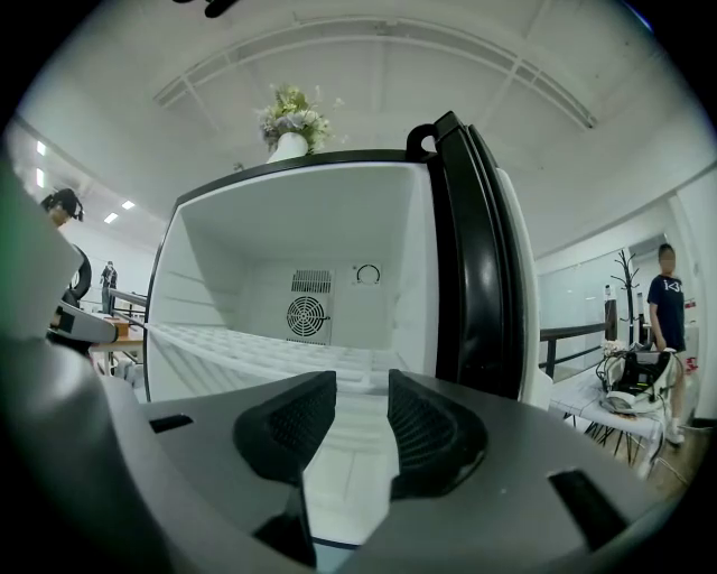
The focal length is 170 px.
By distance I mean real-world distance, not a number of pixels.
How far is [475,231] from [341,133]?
451mm

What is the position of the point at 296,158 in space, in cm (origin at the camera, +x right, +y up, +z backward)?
(-7.2, 14.7, -15.7)

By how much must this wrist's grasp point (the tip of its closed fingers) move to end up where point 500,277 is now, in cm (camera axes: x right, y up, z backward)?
(8.0, 5.9, 3.4)

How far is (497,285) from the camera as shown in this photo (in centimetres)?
7.3

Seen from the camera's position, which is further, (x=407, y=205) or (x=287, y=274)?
(x=287, y=274)

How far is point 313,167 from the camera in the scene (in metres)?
0.15

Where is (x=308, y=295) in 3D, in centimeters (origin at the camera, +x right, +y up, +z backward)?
(-10.4, -1.4, -33.6)

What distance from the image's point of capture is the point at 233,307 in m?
0.32

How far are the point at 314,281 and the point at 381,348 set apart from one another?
186 millimetres

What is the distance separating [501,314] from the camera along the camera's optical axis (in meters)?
0.07

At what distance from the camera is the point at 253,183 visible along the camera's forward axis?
159 millimetres

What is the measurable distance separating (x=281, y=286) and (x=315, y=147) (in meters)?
0.35

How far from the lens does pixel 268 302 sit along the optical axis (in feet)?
1.13

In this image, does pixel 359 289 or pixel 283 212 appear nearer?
pixel 283 212

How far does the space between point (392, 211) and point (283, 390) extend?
203 mm

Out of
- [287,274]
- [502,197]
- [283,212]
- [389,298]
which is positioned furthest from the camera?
[287,274]

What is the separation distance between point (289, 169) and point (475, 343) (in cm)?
22.3

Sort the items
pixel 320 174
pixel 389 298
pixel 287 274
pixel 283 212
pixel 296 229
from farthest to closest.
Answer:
pixel 287 274 → pixel 389 298 → pixel 296 229 → pixel 283 212 → pixel 320 174

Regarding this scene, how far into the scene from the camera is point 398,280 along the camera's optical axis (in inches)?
9.02

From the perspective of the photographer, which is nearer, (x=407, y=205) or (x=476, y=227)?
(x=476, y=227)

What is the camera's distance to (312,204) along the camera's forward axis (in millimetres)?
195

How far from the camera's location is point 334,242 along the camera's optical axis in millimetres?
281

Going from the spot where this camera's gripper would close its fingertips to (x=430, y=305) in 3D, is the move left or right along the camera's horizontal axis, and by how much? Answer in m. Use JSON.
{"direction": "right", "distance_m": 0.057}

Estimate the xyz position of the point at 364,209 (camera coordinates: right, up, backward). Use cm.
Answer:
(0.6, 9.8, -19.6)

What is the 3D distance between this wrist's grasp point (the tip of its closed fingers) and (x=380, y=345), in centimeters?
20.6

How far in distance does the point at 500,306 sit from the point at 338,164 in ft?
0.59

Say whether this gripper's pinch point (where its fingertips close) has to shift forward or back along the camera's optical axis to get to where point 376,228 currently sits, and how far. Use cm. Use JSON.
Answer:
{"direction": "forward", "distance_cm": 12.4}
